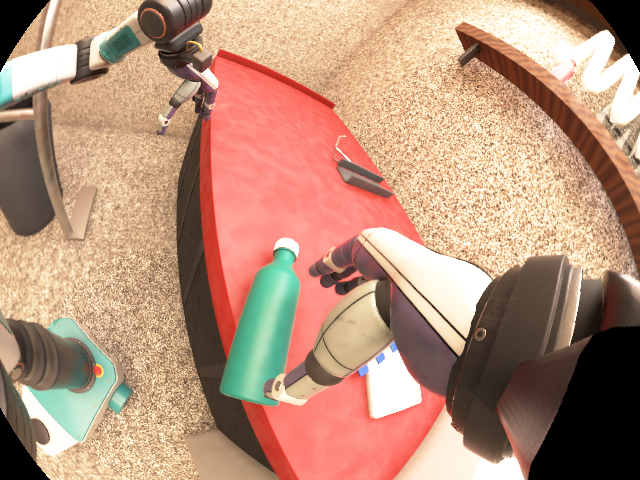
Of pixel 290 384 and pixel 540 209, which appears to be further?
pixel 540 209

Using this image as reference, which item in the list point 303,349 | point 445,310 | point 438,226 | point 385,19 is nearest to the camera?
point 445,310

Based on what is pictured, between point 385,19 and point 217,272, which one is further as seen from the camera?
point 385,19

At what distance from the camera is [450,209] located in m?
0.86

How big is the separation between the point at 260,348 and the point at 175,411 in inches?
37.12

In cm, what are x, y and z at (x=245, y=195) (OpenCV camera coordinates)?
(-12.8, -7.7, 35.5)

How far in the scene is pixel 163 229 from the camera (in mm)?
1012

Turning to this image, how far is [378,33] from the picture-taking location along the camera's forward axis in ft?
3.56

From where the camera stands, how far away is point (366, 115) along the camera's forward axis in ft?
3.95

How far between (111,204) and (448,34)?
7.335ft

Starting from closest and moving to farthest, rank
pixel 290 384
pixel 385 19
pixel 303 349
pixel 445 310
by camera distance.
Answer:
pixel 445 310, pixel 290 384, pixel 303 349, pixel 385 19

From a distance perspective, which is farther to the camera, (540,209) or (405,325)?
(540,209)

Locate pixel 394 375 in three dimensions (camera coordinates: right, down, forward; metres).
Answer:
(0.137, 0.249, 0.330)

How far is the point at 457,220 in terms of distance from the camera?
0.84 meters

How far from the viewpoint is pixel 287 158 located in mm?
513

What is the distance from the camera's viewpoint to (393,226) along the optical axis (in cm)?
70.3

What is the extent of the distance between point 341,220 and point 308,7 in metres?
1.56

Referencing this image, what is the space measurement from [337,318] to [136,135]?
197.0 cm

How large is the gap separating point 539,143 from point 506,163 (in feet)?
0.68

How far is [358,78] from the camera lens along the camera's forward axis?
1244mm

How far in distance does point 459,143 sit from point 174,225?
157.3cm

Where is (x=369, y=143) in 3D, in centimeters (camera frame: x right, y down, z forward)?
(29.6, -57.8, 119.3)

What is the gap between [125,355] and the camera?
0.57 meters
